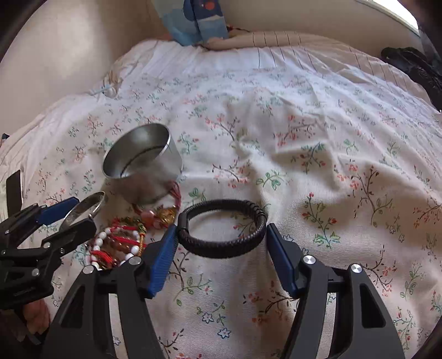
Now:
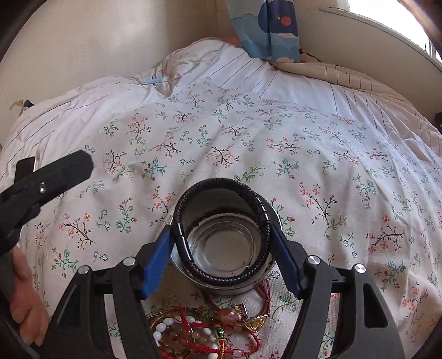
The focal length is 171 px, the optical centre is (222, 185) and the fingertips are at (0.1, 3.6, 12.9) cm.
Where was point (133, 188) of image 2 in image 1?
[92, 162]
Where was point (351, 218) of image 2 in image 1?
[253, 127]
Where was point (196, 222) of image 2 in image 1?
[130, 163]
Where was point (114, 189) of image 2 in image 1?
[79, 167]
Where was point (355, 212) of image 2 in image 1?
[257, 122]
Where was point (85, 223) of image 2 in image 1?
[61, 195]
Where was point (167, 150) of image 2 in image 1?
[113, 131]
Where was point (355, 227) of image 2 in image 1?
[258, 133]
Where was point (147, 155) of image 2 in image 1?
[99, 139]
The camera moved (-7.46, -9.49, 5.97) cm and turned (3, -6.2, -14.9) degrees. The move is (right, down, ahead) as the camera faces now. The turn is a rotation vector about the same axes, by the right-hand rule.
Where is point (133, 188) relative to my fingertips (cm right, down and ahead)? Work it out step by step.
In image 1: (92, 162)
Lens distortion: too large to triangulate
Depth ~ 23.2 cm
Right of the camera ~ -13.3 cm
Down from the camera ~ 0.5 cm
Offset = (right, down, depth) - fingertips = (-13.3, 0.5, 23.2) - (0.1, 3.6, 12.9) = (-13.4, -3.1, 10.3) cm
Between the fingers? no
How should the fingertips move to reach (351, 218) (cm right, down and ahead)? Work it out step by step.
In image 1: (253, 127)
Lens distortion: too large to triangulate
Depth ~ 16.4 cm
Right of the camera ~ 16.1 cm
Down from the camera ~ 4.1 cm
Offset = (right, down, depth) - fingertips = (16.1, 4.1, 16.4) - (0.1, 3.6, 12.9) = (16.0, 0.5, 3.5) cm
Between the fingers? no
